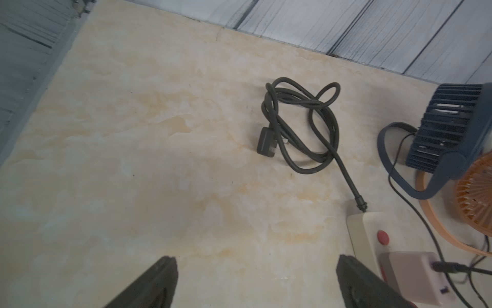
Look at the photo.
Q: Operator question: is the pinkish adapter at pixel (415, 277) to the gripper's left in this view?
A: no
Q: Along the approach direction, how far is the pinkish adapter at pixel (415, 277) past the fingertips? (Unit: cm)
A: approximately 4.3 cm
